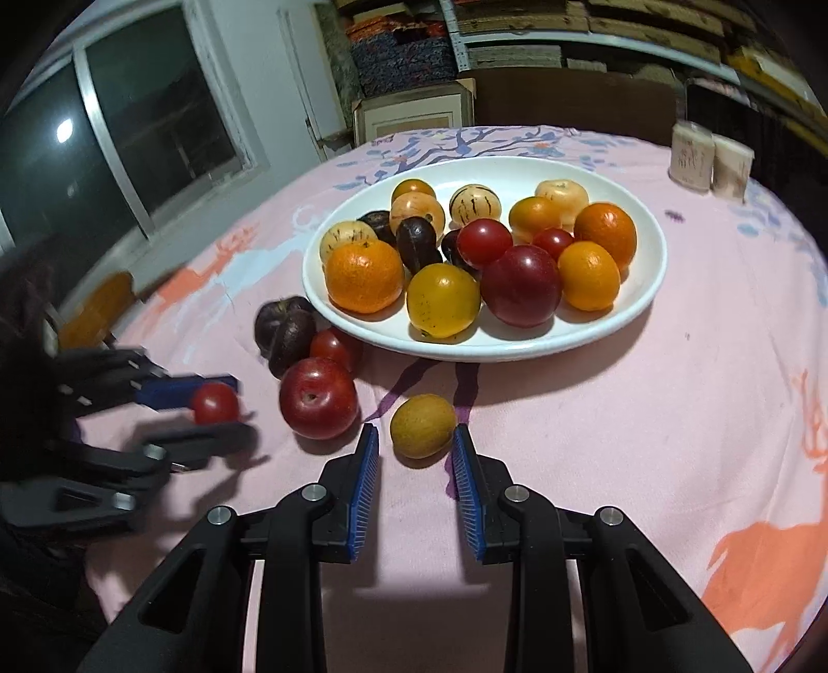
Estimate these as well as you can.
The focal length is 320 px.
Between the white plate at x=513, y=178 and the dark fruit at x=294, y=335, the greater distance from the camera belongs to the white plate.
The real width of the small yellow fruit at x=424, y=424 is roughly 3 cm.
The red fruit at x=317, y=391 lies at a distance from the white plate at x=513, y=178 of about 27 cm.
